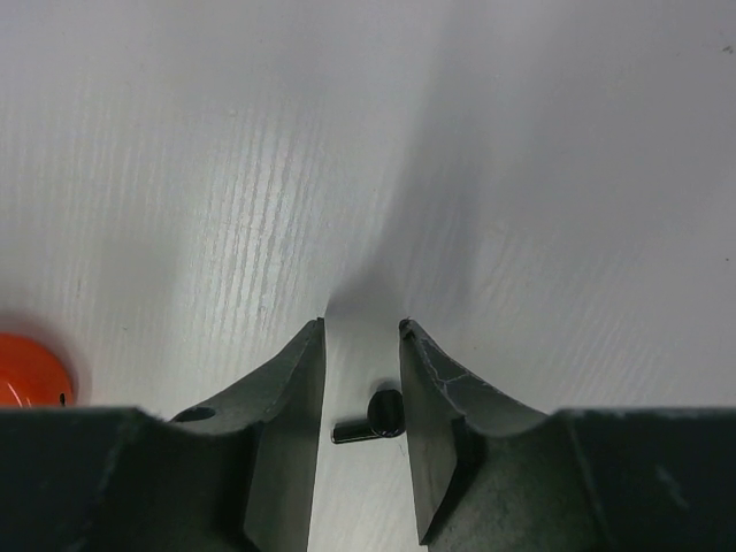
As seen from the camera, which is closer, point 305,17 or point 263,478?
point 263,478

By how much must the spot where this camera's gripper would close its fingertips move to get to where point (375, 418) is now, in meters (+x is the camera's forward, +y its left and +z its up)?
(0.012, -0.005, -0.034)

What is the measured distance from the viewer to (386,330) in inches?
6.16

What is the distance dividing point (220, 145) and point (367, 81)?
51 mm

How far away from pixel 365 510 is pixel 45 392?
0.13 meters

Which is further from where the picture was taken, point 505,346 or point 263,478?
point 505,346

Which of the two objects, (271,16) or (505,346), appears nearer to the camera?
(271,16)

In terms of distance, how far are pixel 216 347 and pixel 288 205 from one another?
60mm

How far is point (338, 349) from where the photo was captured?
16.0 centimetres

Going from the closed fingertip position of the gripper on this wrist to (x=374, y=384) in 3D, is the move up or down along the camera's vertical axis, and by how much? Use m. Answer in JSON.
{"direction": "down", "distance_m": 0.022}

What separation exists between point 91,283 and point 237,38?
10.0 centimetres

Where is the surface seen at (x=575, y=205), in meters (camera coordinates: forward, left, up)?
(0.139, -0.064, 0.022)

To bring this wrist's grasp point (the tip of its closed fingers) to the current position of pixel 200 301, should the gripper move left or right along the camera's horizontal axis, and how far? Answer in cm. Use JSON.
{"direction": "left", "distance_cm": 5.8}

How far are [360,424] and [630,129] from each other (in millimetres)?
132

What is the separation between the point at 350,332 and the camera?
0.16m

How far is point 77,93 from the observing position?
14.2 cm

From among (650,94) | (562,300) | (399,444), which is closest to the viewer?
(650,94)

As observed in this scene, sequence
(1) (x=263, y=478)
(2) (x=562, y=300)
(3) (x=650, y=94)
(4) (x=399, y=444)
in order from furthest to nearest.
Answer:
(4) (x=399, y=444), (2) (x=562, y=300), (3) (x=650, y=94), (1) (x=263, y=478)

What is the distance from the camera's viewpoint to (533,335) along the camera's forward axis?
152 mm

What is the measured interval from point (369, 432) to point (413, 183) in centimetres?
9.1

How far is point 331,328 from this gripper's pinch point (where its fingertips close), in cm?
1.4

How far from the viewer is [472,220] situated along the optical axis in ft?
0.47

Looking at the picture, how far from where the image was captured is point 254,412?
0.247 feet

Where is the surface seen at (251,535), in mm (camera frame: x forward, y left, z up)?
(66, 17, -38)

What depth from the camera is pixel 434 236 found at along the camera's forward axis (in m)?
0.14

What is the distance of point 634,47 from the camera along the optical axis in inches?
4.90

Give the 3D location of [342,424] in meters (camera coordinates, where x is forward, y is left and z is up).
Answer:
(0.167, 0.010, -0.055)
